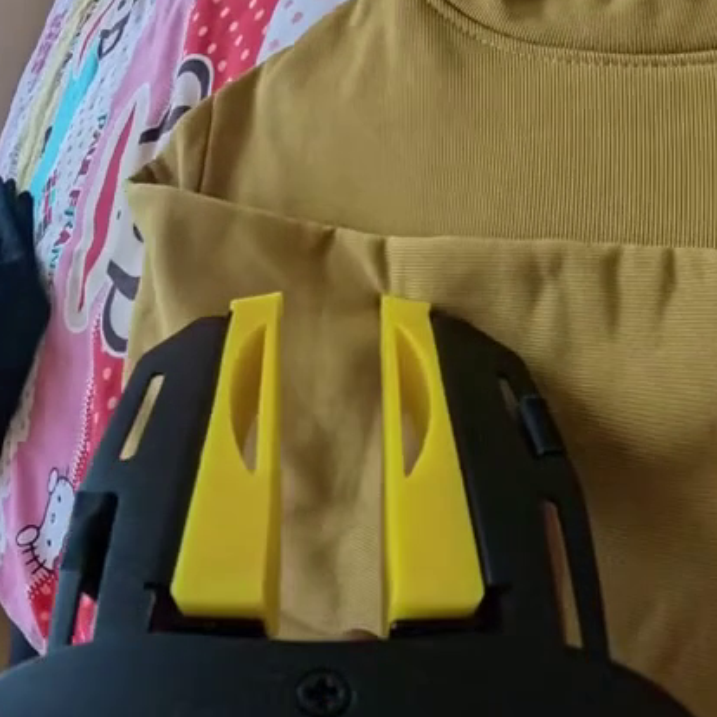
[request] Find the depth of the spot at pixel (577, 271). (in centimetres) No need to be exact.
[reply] That's 13 centimetres.
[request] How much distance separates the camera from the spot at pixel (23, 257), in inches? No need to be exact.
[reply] I'd estimate 15 inches.
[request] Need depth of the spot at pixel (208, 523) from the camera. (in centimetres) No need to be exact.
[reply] I'd estimate 7 centimetres.
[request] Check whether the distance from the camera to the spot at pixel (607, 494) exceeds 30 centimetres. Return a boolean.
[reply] False
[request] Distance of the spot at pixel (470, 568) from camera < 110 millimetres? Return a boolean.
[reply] True
